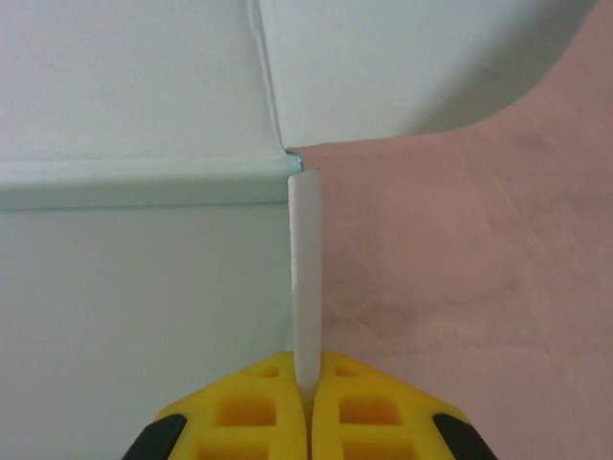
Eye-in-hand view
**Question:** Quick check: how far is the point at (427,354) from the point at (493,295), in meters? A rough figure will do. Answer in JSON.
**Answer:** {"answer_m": 0.03}

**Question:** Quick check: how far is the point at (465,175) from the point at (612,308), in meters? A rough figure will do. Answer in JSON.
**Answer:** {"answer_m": 0.07}

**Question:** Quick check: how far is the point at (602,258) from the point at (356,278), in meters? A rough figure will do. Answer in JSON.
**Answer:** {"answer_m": 0.09}

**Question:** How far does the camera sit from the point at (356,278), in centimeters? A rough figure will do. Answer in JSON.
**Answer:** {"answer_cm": 14}

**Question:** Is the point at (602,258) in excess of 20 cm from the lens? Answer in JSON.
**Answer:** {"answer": false}

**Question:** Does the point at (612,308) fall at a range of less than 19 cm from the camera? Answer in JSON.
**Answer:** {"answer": true}

